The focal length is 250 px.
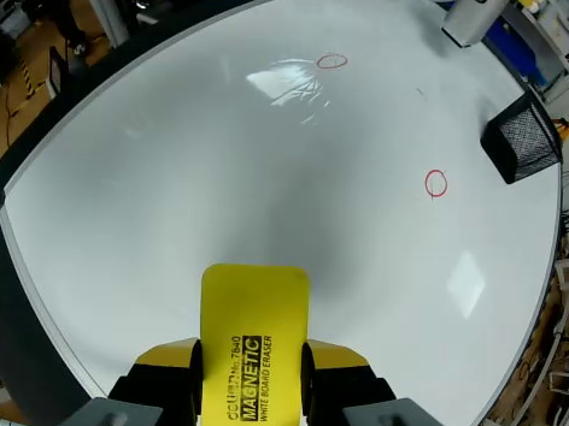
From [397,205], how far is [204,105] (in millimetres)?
186

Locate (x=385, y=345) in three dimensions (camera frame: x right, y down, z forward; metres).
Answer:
(0.083, 0.102, 0.170)

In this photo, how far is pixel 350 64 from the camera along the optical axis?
0.239 metres

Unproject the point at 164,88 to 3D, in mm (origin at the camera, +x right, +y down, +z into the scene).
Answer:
(-110, -123, 204)

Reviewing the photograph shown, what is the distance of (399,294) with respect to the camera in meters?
0.182

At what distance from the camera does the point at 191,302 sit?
161 millimetres

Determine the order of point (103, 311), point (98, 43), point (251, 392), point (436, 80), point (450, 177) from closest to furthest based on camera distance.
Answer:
1. point (251, 392)
2. point (103, 311)
3. point (450, 177)
4. point (436, 80)
5. point (98, 43)

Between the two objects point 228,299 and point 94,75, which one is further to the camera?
point 94,75

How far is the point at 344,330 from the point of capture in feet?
0.556

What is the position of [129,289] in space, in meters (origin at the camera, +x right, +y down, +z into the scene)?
(-0.113, 0.056, 0.156)

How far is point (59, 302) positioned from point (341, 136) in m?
0.284

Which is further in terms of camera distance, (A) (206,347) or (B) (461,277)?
(B) (461,277)

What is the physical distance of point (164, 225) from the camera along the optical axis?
0.172 m

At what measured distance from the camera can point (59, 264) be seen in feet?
0.493

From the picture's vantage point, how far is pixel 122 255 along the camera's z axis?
162mm

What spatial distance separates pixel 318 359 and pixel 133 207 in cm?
17.0

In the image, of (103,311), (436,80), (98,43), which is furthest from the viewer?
(98,43)

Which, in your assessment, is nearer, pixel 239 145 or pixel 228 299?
pixel 228 299

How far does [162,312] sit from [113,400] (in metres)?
0.122

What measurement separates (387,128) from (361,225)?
103 mm

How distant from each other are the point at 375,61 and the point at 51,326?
1.413ft

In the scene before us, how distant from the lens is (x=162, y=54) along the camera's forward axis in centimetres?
21.7

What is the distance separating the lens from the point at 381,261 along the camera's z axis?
0.186 m
